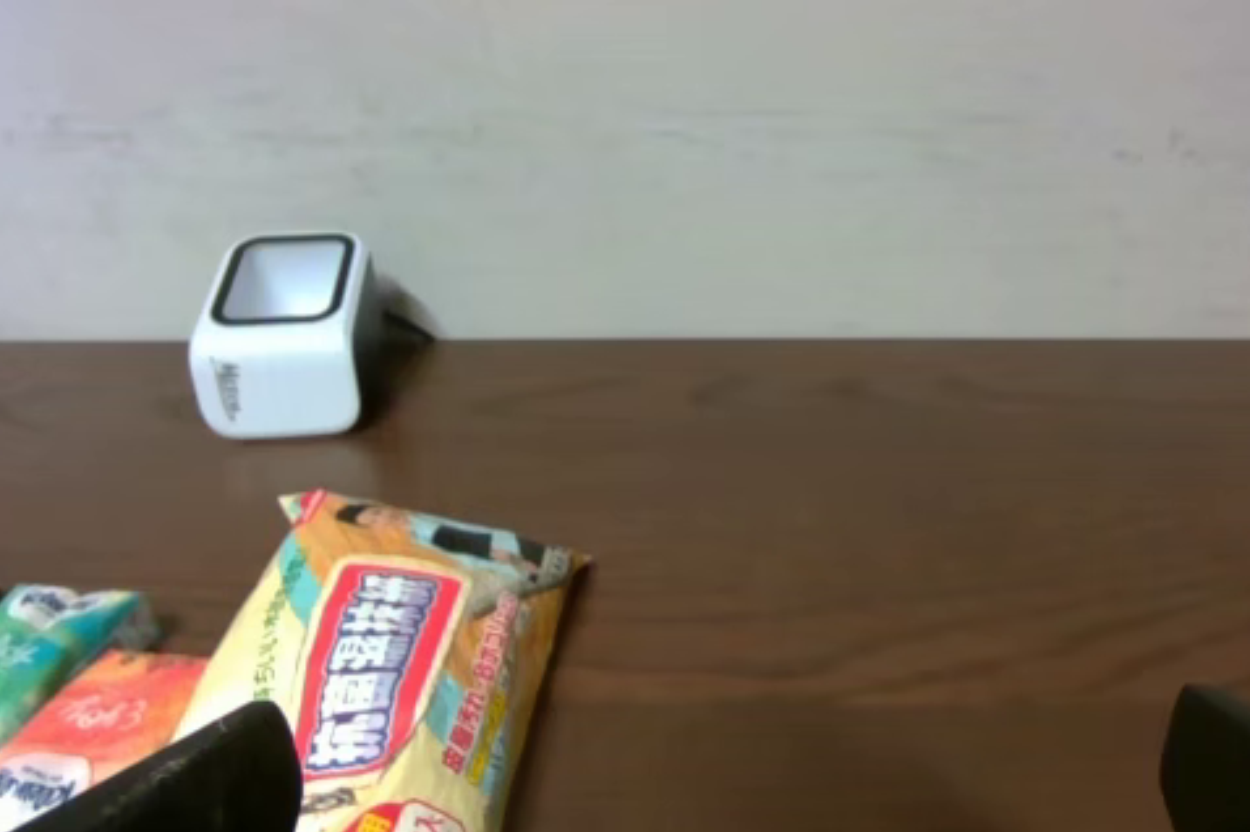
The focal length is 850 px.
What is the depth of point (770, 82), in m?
0.526
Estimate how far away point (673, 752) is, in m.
0.302
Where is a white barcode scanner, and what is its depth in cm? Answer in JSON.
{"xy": [286, 338], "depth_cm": 46.3}
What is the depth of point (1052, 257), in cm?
58.4
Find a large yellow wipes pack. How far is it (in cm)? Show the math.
Position in the image: (390, 637)
Edges: (202, 683), (514, 771)
Size in pixels = sqrt((514 - 202)**2 + (771 - 683)**2) = 324 px
Real size ~ 11.0 cm
Depth = focal length * real size / size in pixels = 850 * 11.0 / 324 = 28.9 cm
